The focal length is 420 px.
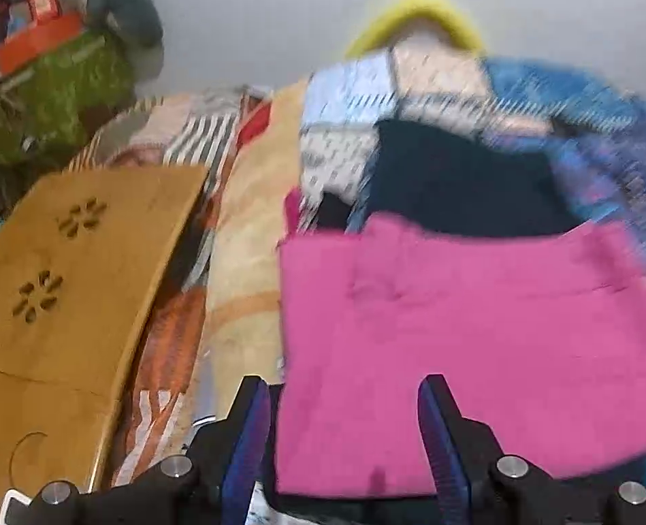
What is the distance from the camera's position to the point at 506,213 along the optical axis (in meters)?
0.307

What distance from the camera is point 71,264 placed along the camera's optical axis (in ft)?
1.467

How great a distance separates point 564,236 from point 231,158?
0.487 meters

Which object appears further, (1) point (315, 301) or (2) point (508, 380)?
(1) point (315, 301)

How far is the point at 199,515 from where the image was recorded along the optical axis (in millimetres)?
65

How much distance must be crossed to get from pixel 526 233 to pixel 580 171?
265mm

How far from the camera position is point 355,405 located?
0.206 m

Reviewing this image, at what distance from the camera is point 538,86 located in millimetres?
530

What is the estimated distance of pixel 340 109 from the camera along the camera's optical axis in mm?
516

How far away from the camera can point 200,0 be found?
3.738ft

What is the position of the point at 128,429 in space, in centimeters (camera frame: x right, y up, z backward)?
(-18.8, -15.6, -34.6)

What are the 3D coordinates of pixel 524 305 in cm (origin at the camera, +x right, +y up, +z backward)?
(12.3, -2.5, -23.5)

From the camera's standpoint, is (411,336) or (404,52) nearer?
(411,336)

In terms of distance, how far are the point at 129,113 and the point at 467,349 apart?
84.1 centimetres

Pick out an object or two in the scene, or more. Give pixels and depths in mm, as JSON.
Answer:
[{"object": "pink pants", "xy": [472, 347], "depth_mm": 221}, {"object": "dark folded garment", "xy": [465, 184], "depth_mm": 320}, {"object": "wooden lap table", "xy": [50, 321], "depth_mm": 389}]

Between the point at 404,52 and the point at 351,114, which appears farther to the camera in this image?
the point at 404,52

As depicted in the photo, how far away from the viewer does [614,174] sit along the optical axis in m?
0.444

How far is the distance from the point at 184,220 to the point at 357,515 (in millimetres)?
393
